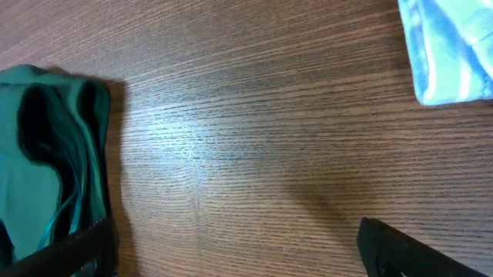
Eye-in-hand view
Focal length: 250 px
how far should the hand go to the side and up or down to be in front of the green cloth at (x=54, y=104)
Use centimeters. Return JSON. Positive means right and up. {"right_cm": -14.1, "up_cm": 1.8}
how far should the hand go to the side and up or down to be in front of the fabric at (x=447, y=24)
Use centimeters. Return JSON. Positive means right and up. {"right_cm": 7.3, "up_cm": 7.1}
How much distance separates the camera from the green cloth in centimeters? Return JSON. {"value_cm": 18.3}
